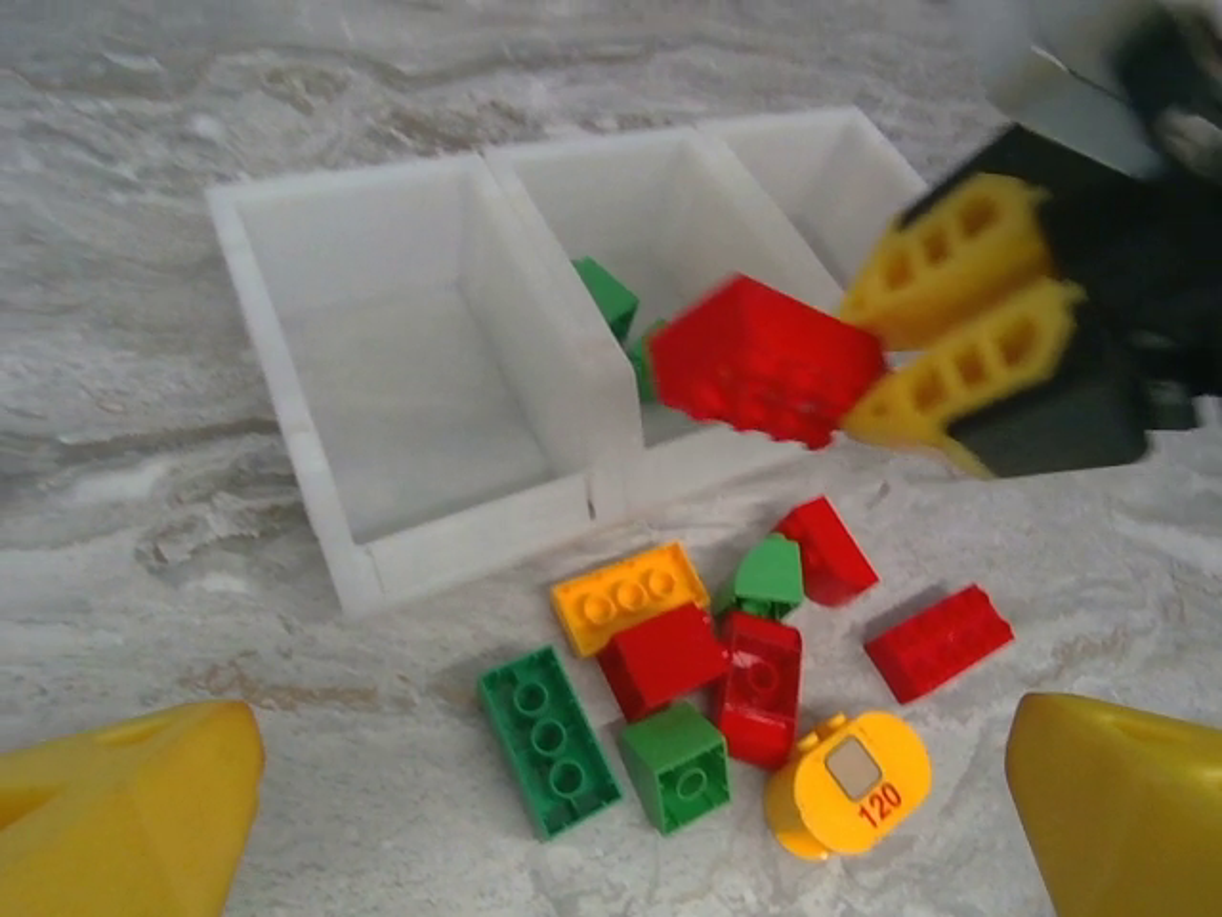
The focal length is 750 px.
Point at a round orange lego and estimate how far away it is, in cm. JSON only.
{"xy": [850, 782], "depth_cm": 28.4}
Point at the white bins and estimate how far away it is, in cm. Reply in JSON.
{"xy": [476, 537], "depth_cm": 29.3}
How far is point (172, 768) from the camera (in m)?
0.077
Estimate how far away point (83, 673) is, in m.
0.273
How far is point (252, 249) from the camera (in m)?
0.323
